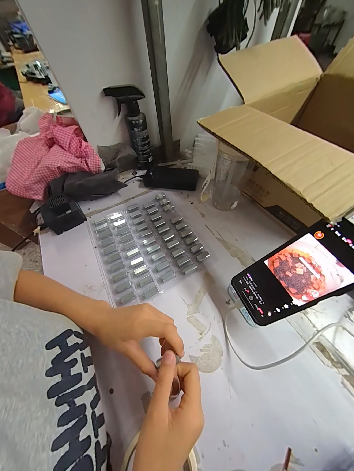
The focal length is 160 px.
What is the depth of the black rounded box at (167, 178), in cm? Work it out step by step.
Endpoints: (143, 177), (198, 180)
Physical span ≈ 16.8 cm
Apparent span = √((198 - 143)² + (180 - 177)²) = 55 px
Depth = focal length × physical span / apparent span = 160 × 16.8 / 55 = 48.9 cm
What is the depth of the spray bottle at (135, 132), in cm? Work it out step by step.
Endpoints: (113, 86), (152, 165)
Physical span ≈ 25.6 cm
Apparent span = √((152 - 113)² + (165 - 86)²) = 88 px
Depth = focal length × physical span / apparent span = 160 × 25.6 / 88 = 46.5 cm
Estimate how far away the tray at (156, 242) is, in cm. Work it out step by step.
Endpoints: (103, 277), (197, 237)
Physical span ≈ 23.9 cm
Apparent span = √((197 - 103)² + (277 - 237)²) = 102 px
Depth = focal length × physical span / apparent span = 160 × 23.9 / 102 = 37.5 cm
